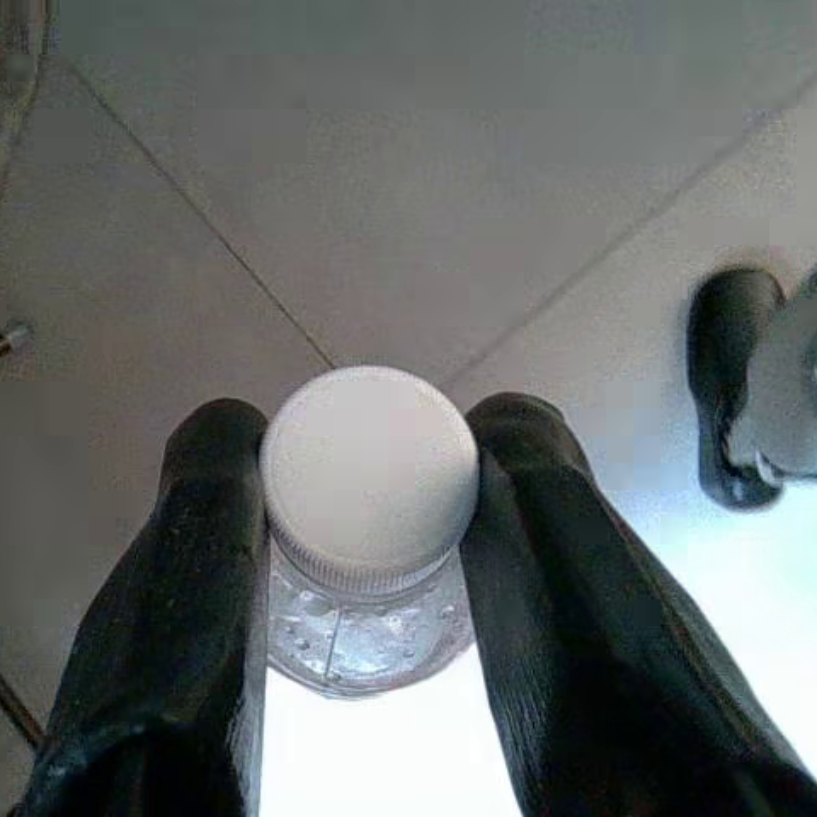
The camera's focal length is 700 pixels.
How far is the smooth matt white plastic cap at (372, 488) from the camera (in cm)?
9.0
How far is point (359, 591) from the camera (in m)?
0.090
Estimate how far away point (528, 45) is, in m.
0.564
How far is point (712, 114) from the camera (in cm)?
53.8
